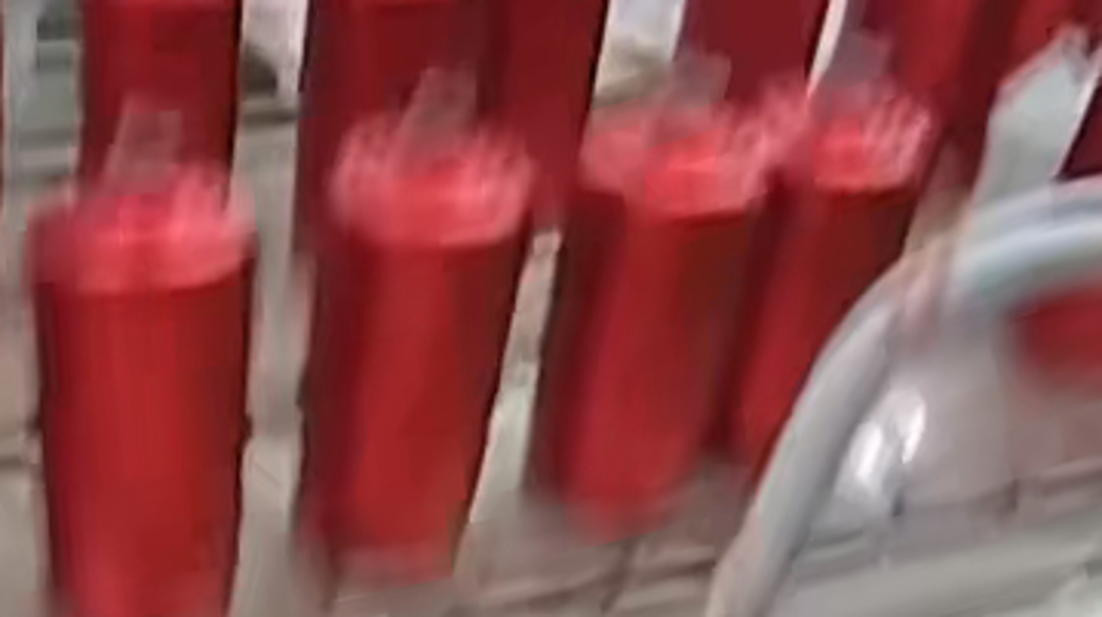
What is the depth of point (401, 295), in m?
0.75
